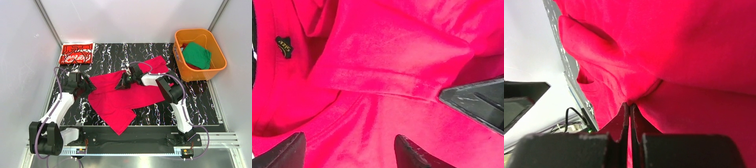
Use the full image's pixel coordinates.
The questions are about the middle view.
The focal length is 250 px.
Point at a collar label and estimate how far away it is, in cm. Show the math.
Position in the image: (283, 46)
Endpoints: (281, 37), (291, 56)
Size in the image = sqrt((291 - 281)**2 + (56 - 37)**2) = 21 px
True size ~ 1.5 cm
Depth = focal length * true size / size in the image = 250 * 1.5 / 21 = 17.9 cm
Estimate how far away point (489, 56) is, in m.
0.295
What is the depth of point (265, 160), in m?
0.098
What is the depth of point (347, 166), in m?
0.260
